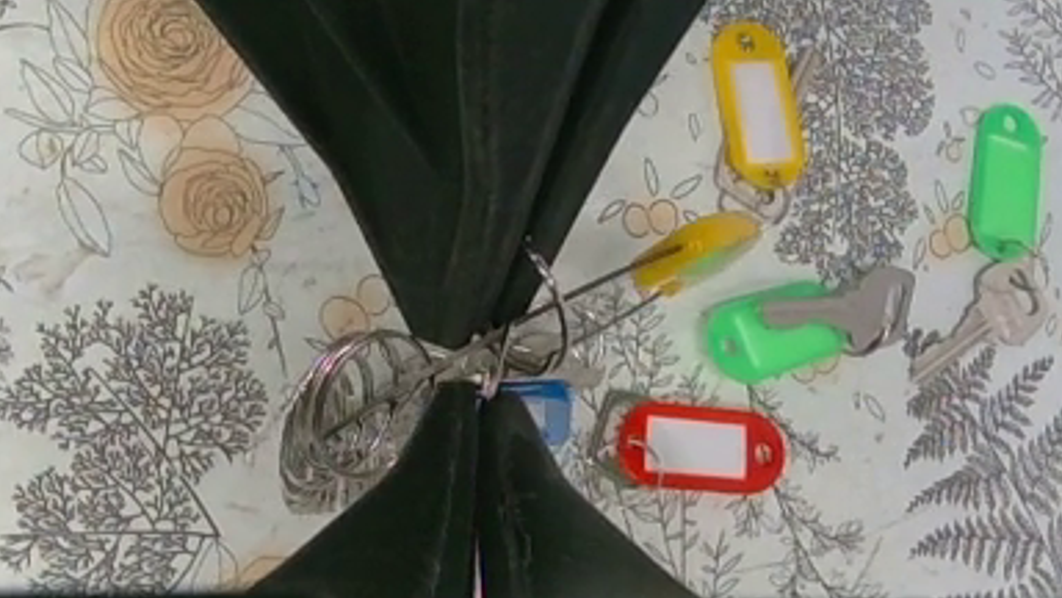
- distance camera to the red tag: 28.5 centimetres
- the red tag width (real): 2.2 centimetres
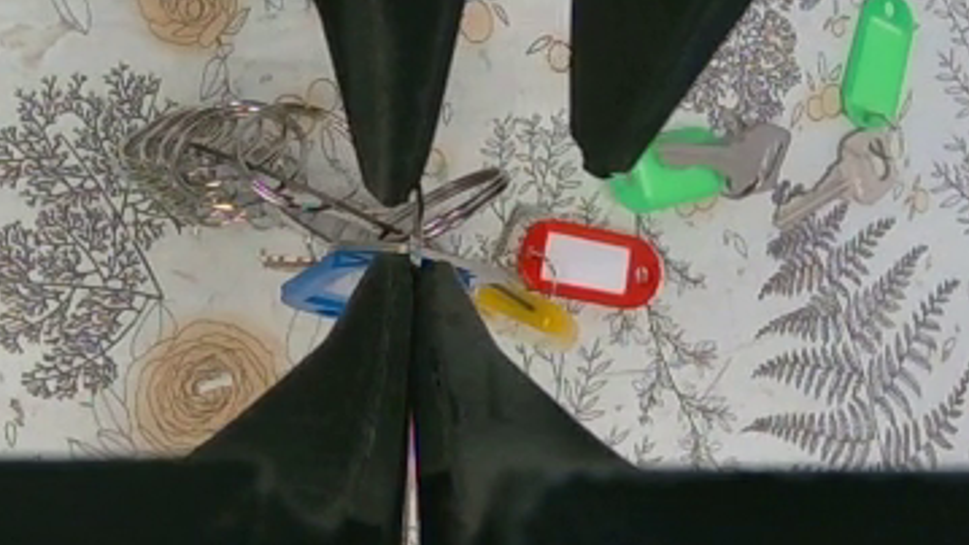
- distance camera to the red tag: 31.4 centimetres
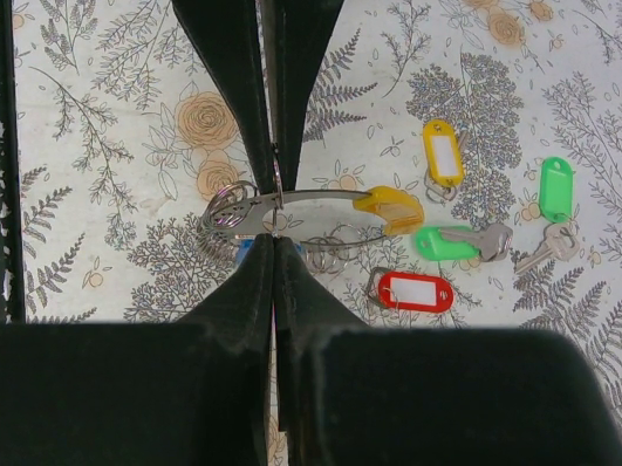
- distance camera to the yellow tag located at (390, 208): 18.1 centimetres
